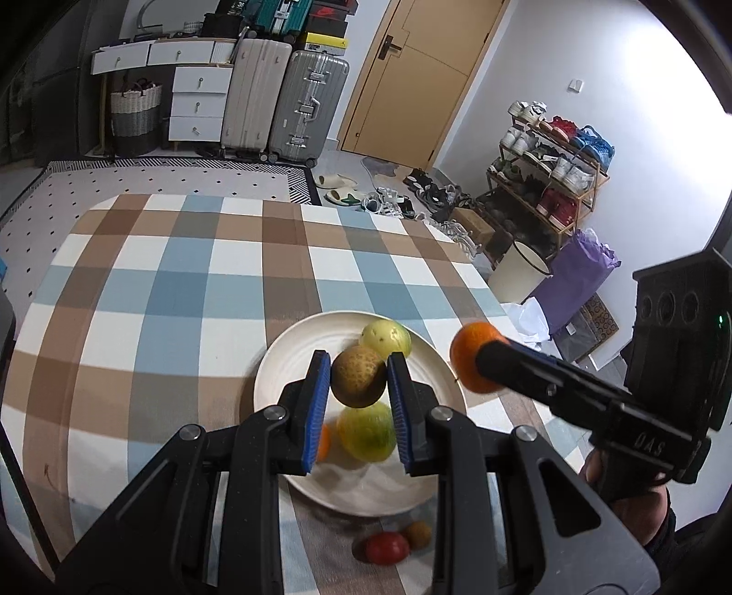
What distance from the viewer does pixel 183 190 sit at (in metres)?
1.113

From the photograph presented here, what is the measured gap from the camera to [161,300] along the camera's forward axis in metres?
0.242

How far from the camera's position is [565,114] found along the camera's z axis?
118.2 cm

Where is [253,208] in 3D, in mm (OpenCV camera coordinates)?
(-165, -123, 410)

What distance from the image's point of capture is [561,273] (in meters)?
1.113

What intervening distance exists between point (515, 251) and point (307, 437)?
133.3 centimetres

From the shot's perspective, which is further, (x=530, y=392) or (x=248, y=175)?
(x=248, y=175)

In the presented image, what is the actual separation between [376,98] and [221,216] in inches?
81.28

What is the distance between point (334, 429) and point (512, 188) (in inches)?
65.02

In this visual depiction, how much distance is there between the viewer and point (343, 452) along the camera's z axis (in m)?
0.204

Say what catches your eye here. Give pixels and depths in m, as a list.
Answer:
- tan wooden door (426,78): 1.784 m
- table (183,293): 0.259 m
- plate (275,366): 0.226 m
- dotted rug (151,183): 1.068 m
- shoe rack (554,170): 1.106 m
- brown fruit (358,376): 0.124 m

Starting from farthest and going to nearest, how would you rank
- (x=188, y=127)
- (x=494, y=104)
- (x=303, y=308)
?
(x=494, y=104) > (x=188, y=127) > (x=303, y=308)

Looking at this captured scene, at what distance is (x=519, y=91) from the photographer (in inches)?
58.66

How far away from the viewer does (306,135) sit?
1508mm

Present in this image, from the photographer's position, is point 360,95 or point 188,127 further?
point 360,95

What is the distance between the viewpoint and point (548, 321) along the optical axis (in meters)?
1.211

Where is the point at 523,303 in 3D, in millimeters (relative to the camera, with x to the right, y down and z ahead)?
(830, 86, 1250)

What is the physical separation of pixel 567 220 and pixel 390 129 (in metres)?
1.605
